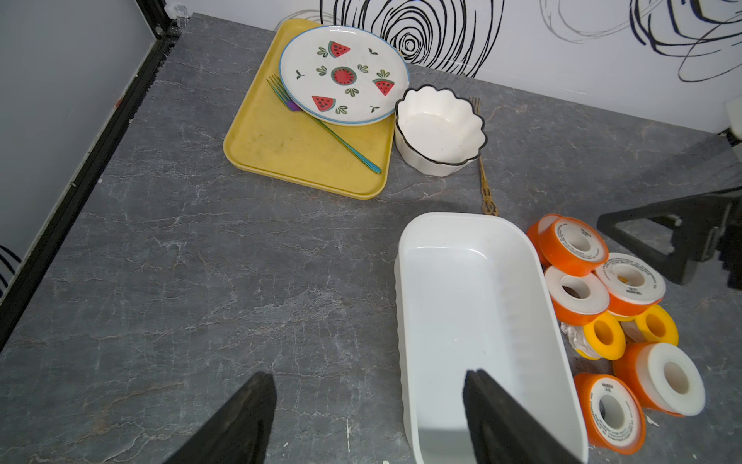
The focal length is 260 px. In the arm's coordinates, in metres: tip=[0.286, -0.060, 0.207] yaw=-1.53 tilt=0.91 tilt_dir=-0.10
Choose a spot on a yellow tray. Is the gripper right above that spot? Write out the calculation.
Yellow tray: at (276, 144)
Where the gripper would land: (334, 367)
Offset right in the picture: about -0.096 m
Offset up in the picture: about 0.268 m
Picture right, in the arm's axes = (cos(yaw), sin(yaw)) = (cos(-1.53), sin(-1.53)) = (0.041, -0.999)
Picture up, in the arm's axes = (-sin(yaw), cos(yaw)) = (0.999, 0.041)
Move = offset right * picture right + offset up * picture up = -0.096 * (0.041, -0.999) + 0.268 * (0.999, 0.041) = (0.264, 0.107) m
Goal = tip + move = (0.286, -0.060) + (0.264, 0.107) = (0.550, 0.047) m
Length of the move = sqrt(0.264^2 + 0.107^2) = 0.285 m
Lined up (within 0.02 m)? 0.285 >= 0.02, so no
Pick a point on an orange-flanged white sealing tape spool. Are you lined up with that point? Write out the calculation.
Orange-flanged white sealing tape spool: at (611, 410)
Where the gripper would land: (334, 367)
Offset right in the picture: about 0.321 m
Offset up in the picture: about -0.043 m
Picture right, in the arm's axes = (cos(yaw), sin(yaw)) = (cos(-1.53), sin(-1.53)) = (0.041, -0.999)
Picture up, in the arm's axes = (-sin(yaw), cos(yaw)) = (0.999, 0.041)
Move = offset right * picture right + offset up * picture up = 0.321 * (0.041, -0.999) + (-0.043) * (0.999, 0.041) = (-0.030, -0.322) m
Goal = tip + move = (0.286, -0.060) + (-0.030, -0.322) = (0.256, -0.382) m
Length of the move = sqrt((-0.030)^2 + (-0.322)^2) = 0.323 m
Lined up (within 0.02 m)? 0.323 >= 0.02, so no
